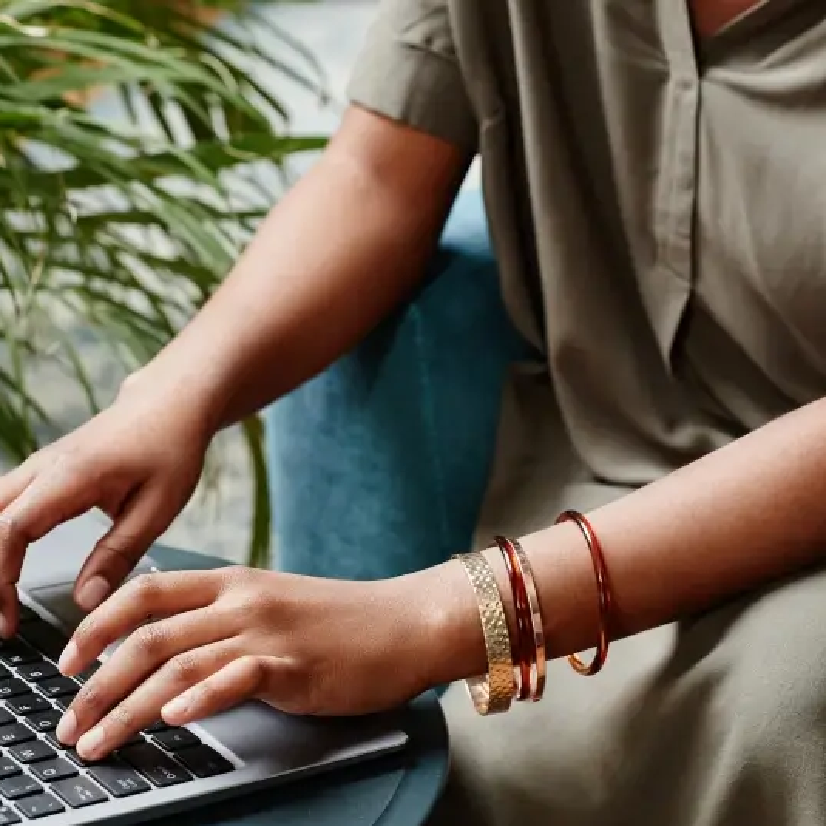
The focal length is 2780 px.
> What would a ruler say the red bangle bracelet located at (602,593) is, lengthwise?
6.5 cm.
> Measure the textured gold bracelet located at (494,638) for me, longest side.
6.7 cm.
